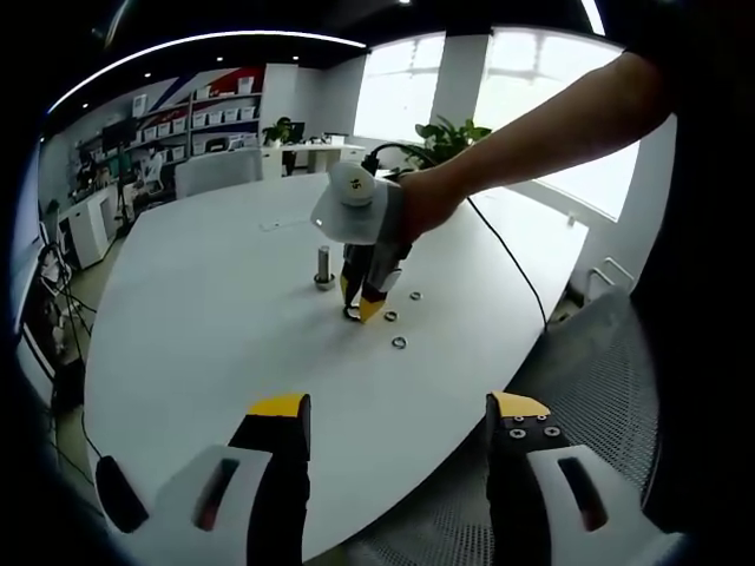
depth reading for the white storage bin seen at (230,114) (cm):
326
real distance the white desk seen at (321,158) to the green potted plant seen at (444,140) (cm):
280
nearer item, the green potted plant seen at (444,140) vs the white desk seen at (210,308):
white desk
